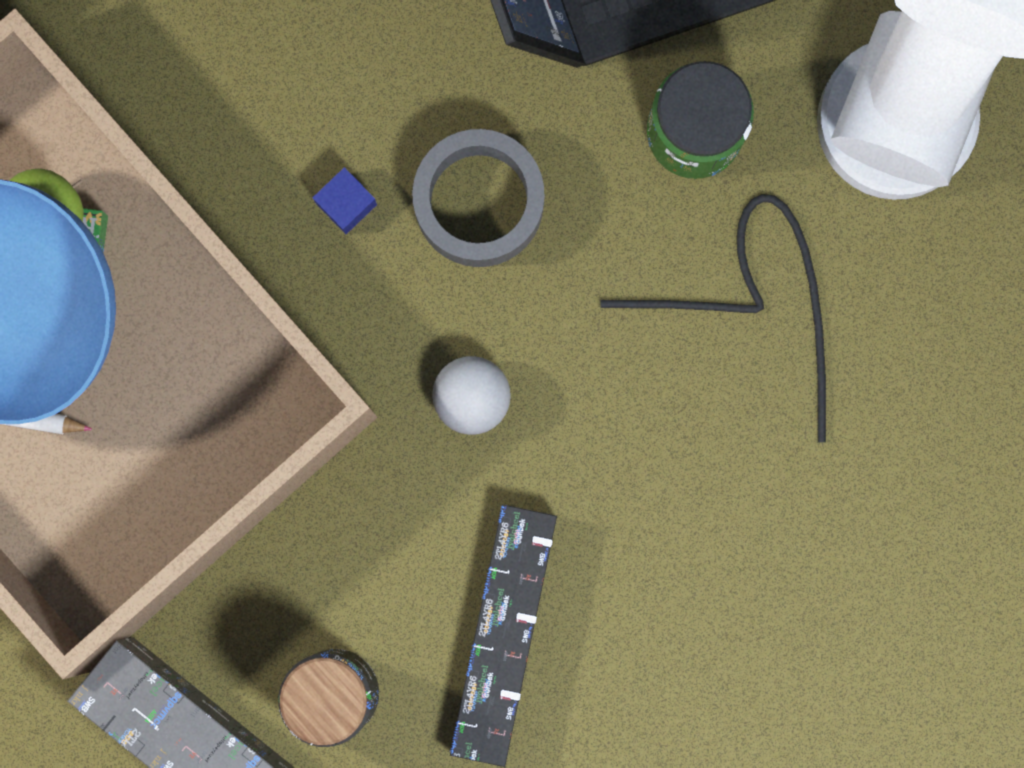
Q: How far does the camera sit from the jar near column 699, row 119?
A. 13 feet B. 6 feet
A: B. 6 feet
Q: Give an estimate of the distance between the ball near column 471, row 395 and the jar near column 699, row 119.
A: 1 foot
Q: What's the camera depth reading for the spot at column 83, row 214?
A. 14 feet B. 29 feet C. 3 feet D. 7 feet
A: D. 7 feet
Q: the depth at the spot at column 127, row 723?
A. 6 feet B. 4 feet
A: A. 6 feet
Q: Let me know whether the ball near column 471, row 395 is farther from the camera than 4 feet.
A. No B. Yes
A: B. Yes
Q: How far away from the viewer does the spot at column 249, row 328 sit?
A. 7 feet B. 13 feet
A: A. 7 feet
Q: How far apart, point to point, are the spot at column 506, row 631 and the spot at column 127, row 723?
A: 1 foot
